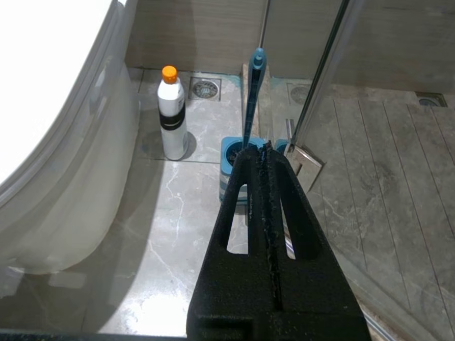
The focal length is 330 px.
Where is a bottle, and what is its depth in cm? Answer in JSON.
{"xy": [171, 94], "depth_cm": 67.3}
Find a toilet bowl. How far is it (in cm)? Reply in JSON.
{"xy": [21, 103], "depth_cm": 39.8}
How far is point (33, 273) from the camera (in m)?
0.680
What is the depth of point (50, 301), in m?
0.656
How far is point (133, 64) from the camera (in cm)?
98.4
